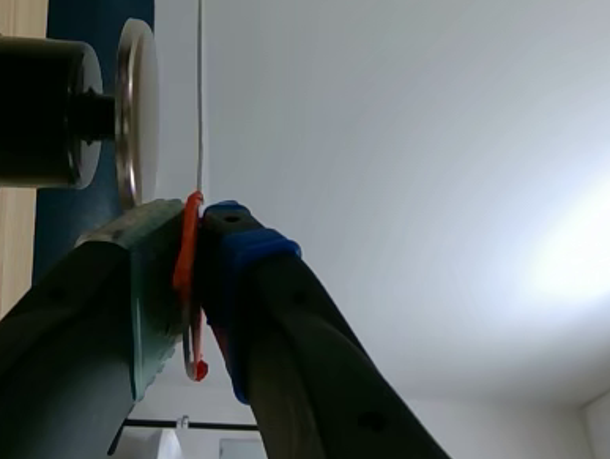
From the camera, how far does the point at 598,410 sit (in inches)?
96.99

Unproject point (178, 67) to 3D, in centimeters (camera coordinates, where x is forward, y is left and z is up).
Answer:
(110.9, 23.3, 29.9)

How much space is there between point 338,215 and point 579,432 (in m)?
1.644

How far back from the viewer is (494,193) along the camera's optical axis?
143.2 cm

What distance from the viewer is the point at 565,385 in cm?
236.5

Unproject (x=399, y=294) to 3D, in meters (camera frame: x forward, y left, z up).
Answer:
(1.817, -0.268, -0.185)

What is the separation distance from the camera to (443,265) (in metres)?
1.689

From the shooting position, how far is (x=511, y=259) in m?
1.657

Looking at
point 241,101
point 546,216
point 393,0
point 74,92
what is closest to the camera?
point 74,92

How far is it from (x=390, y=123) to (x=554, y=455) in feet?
5.941

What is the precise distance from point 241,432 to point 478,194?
1.505 meters

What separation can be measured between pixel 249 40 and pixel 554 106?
59.7cm

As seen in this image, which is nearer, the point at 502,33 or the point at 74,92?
the point at 74,92

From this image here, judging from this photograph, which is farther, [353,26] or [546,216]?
[546,216]

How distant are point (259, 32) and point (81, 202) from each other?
1.851 feet

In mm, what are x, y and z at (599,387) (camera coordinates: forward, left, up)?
(2363, -1076, -577)

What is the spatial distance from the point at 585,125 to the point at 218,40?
740 mm

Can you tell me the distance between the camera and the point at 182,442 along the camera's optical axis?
238.8cm

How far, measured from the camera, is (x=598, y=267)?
1.688 metres

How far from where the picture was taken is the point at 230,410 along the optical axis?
2.442 metres

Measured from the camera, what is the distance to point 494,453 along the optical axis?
96.56 inches

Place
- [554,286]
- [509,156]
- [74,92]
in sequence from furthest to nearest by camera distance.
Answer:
[554,286]
[509,156]
[74,92]
